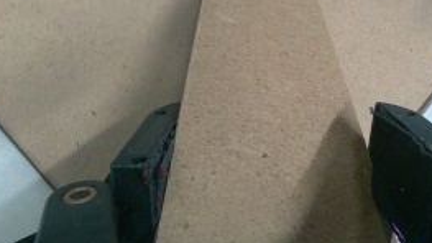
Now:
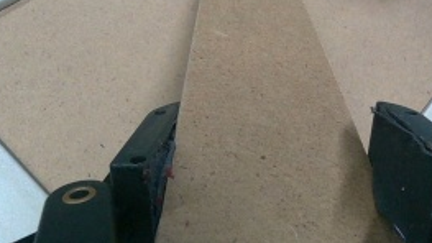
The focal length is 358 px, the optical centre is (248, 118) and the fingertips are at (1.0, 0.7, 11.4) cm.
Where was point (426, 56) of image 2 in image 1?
[431, 49]
